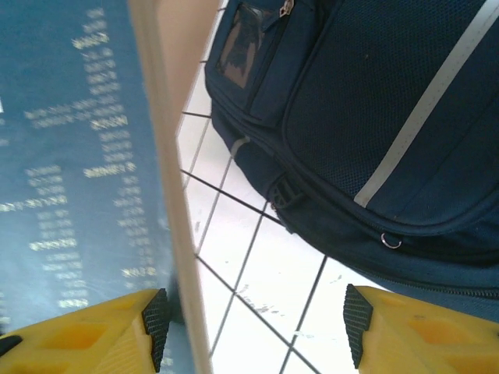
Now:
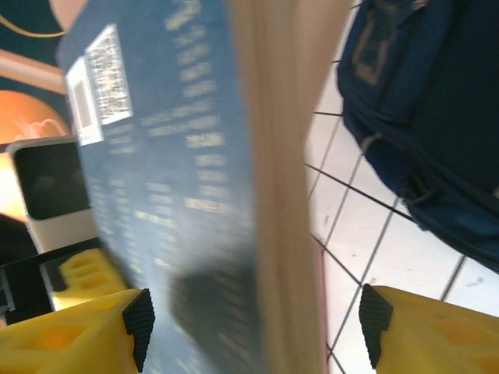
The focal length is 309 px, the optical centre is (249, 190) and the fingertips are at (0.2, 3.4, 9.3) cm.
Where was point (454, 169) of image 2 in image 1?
[320, 175]
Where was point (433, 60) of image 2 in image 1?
[299, 67]
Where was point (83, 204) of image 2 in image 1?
out of view
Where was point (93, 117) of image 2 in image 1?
out of view
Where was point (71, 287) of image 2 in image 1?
out of view
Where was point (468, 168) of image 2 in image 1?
[332, 174]
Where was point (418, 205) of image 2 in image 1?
[286, 209]
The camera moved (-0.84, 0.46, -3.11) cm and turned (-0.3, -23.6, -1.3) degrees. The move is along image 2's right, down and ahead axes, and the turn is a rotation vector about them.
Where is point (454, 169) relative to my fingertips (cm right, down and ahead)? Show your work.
Match in image 1: (320, 175)
Lens distortion: small, but there's too little parallax to triangulate reliably
Depth ≈ 22.1 cm
Right of the camera ≈ 14.9 cm
Down from the camera ≈ -1.5 cm
From the fingertips = (right, down, depth) - fingertips = (14.9, -1.5, 22.1) - (0.2, 3.4, 9.3) = (14.7, -4.9, 12.8) cm
Between the fingers? no
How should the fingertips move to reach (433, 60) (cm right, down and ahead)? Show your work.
Match in image 1: (299, 67)
Lens distortion: small, but there's too little parallax to triangulate reliably
Depth ≈ 23.9 cm
Right of the camera ≈ 14.5 cm
Down from the camera ≈ -10.2 cm
From the fingertips = (right, down, depth) - fingertips = (14.5, -10.2, 23.9) - (0.2, 3.4, 9.3) = (14.3, -13.6, 14.6) cm
Between the fingers? no
